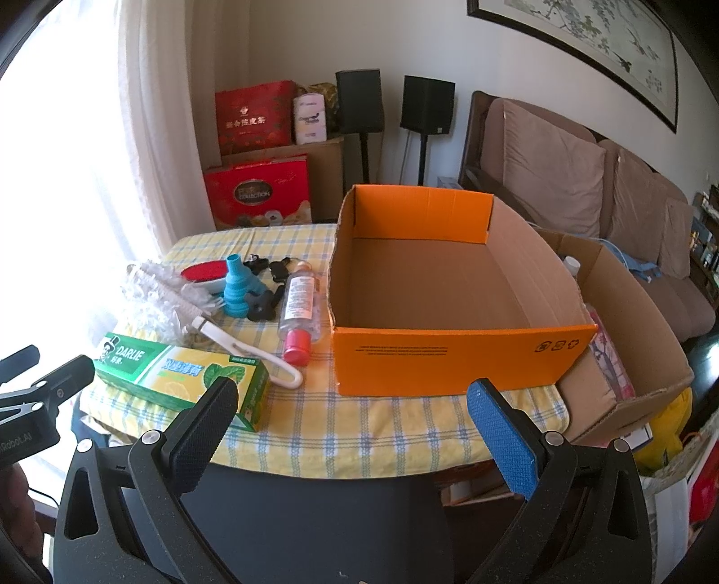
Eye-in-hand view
Question: Is the point at <517, 280> more remote from the camera than the point at <541, 316>? Answer yes or no.
Answer: yes

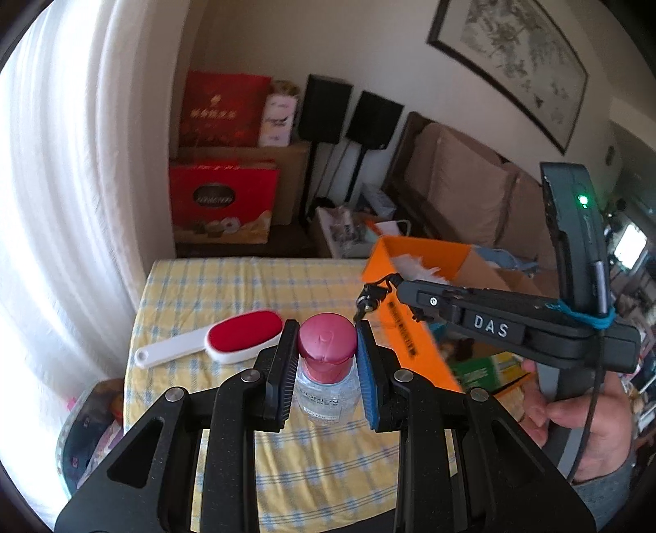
Question: Is the point at <477, 303> more remote from the camera than the point at <247, 201>? Answer yes or no.
Answer: no

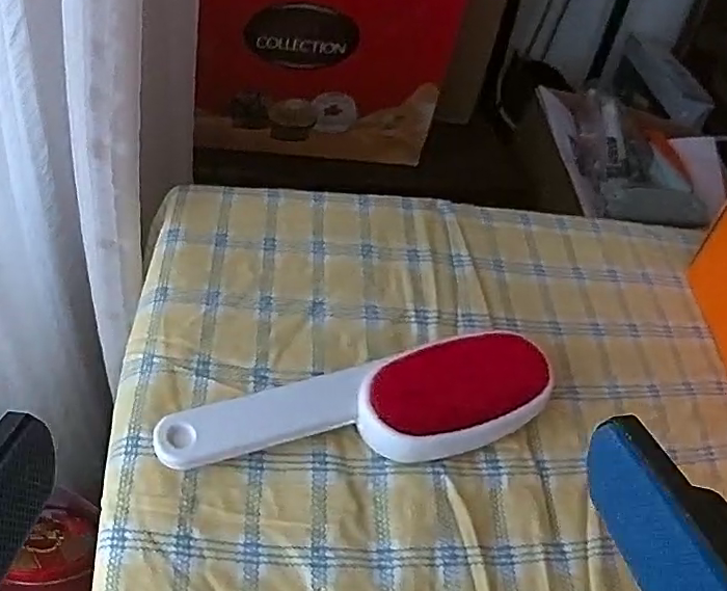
Question: Is the point at <128, 466> more remote from the camera than the point at <466, 280>? Answer yes or no.
Answer: no

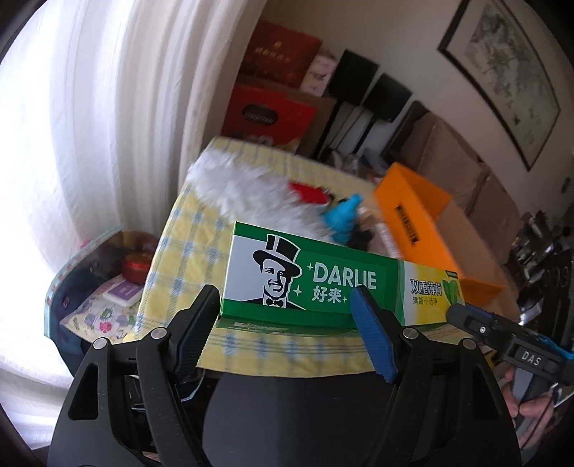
Question: Is the point at <175, 144> more remote from the camera than the point at <254, 132>? Answer yes or no.
Answer: no

